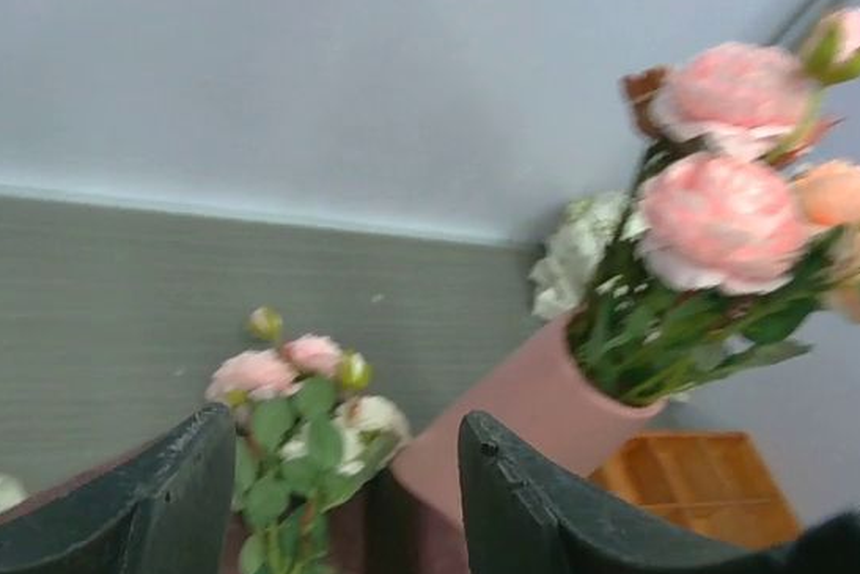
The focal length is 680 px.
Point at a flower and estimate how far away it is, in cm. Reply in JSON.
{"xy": [724, 241], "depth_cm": 31.4}
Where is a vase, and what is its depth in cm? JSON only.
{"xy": [533, 393], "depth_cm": 44.7}
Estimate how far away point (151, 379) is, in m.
0.62
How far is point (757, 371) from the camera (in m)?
0.82
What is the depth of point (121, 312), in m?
0.65
